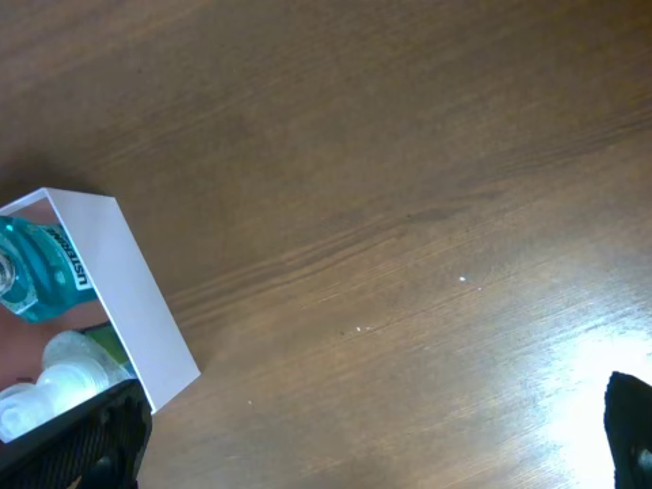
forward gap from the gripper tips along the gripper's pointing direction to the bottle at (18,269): 7.1 in
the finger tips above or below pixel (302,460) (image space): above
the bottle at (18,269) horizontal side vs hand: left
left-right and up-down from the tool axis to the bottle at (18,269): 8.8 in left, 2.5 in down
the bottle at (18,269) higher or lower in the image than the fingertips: higher
